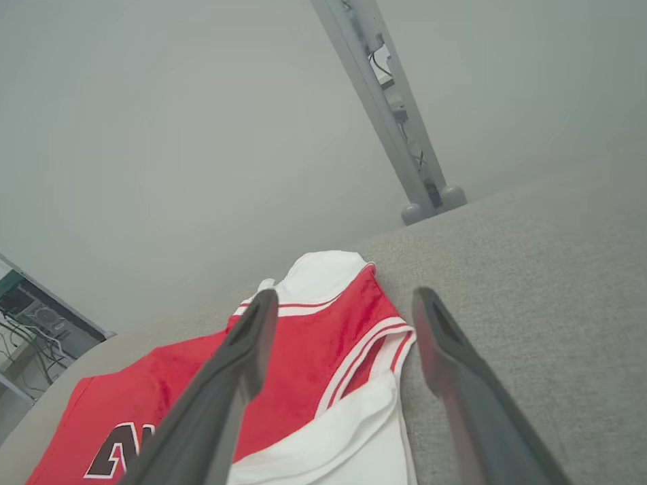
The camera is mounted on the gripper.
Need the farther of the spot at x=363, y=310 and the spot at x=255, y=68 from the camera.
Checking the spot at x=363, y=310 against the spot at x=255, y=68, the farther from the camera turns out to be the spot at x=255, y=68.

